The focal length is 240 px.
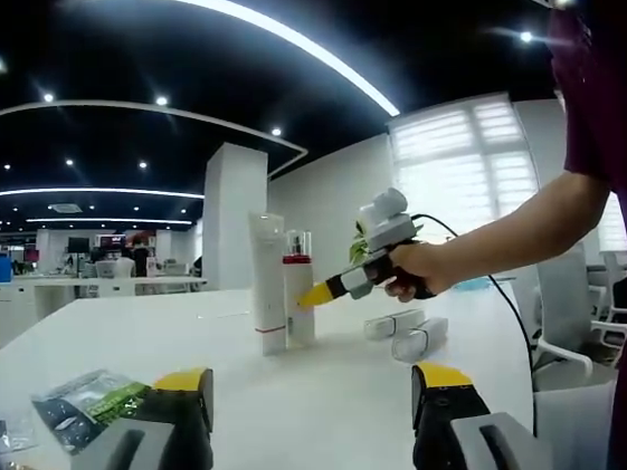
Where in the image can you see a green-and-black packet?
(92,397)

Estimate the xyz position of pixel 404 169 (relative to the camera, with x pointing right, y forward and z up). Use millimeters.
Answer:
(1083, 2634, 812)

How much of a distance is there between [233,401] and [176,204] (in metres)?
5.92

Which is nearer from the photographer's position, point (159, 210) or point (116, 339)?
point (116, 339)

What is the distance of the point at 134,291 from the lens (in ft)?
5.79

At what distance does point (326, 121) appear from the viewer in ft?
9.66

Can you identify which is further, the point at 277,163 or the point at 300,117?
the point at 277,163

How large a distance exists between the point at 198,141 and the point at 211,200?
983 millimetres

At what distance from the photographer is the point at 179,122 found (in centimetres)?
255.7

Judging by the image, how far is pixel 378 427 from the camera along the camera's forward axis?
117mm

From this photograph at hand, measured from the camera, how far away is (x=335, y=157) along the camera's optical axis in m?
3.36

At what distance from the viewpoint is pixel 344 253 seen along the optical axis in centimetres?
307.1

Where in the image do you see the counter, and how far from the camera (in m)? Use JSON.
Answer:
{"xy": [310, 403], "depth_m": 0.155}

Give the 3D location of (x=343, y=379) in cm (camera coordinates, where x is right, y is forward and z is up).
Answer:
(3.1, 19.9, -13.9)

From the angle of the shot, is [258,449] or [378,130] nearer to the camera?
[258,449]

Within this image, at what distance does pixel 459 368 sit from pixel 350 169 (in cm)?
317.5

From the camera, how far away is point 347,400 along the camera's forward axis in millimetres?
158

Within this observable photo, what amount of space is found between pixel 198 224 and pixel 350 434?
18.593 feet

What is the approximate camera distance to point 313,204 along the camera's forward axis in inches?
140.22
